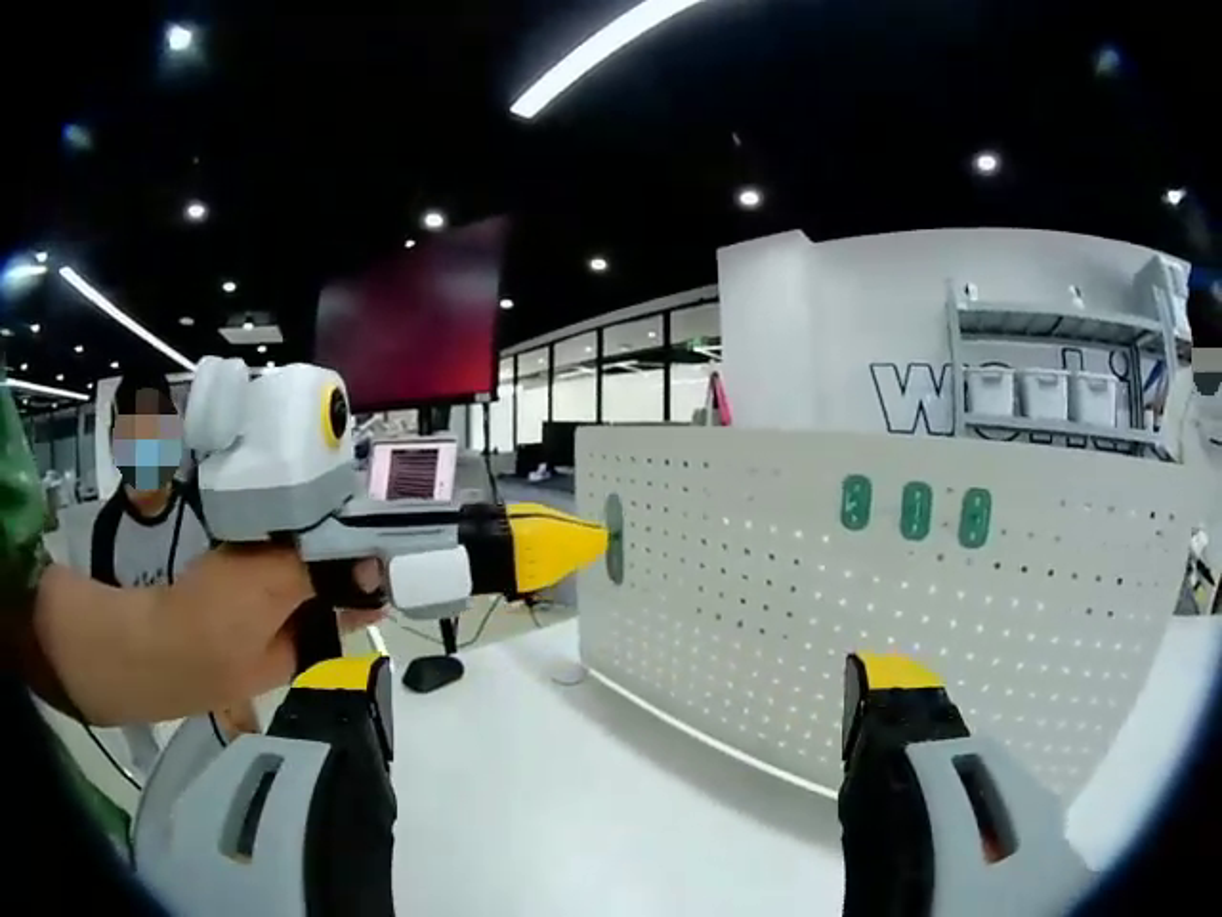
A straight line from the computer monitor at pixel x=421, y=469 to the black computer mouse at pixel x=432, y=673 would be 47.4 cm long.
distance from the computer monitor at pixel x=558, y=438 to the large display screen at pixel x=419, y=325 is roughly 239.6 cm
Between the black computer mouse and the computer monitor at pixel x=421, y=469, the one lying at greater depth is the computer monitor.
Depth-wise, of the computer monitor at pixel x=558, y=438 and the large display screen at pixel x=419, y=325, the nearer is the large display screen.
